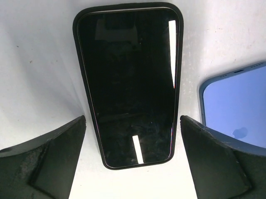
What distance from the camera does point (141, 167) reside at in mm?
196

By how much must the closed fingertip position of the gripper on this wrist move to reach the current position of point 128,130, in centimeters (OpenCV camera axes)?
(-0.3, 1.1, 0.5)

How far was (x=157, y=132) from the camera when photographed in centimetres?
15.9

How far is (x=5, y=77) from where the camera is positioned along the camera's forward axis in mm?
128

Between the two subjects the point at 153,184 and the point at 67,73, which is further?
the point at 153,184

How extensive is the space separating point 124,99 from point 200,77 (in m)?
0.072

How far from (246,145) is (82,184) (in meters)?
0.187

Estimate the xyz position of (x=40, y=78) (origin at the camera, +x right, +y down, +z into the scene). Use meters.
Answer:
(-0.076, -0.018, 0.131)

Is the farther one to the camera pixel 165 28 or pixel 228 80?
pixel 228 80

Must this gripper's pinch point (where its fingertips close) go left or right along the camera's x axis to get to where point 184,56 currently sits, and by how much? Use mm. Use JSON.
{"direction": "right", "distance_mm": 43}

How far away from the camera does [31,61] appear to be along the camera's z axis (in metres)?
0.124

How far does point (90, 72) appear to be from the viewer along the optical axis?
4.93 inches

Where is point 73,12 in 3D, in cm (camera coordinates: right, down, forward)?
(-4.3, -6.1, 11.2)

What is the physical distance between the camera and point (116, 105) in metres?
0.141

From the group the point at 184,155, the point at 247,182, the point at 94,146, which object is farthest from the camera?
the point at 184,155

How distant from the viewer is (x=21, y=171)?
0.066 m

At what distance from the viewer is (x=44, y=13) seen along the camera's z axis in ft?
0.362

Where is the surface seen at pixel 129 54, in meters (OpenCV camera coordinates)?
(-0.004, -0.035, 0.121)

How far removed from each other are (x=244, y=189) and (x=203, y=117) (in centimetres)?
10.3

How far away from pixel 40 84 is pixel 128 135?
0.090m

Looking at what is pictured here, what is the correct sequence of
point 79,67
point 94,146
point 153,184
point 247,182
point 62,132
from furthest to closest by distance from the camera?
point 153,184 → point 94,146 → point 79,67 → point 62,132 → point 247,182

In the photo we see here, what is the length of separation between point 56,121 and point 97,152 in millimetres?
55

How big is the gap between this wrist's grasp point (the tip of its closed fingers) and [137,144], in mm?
31

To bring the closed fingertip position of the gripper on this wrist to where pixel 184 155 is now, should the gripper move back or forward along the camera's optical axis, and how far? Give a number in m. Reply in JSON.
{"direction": "forward", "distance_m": 0.044}

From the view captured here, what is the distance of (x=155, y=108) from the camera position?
0.478 ft

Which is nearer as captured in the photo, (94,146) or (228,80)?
(228,80)

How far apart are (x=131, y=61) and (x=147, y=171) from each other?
14.2cm
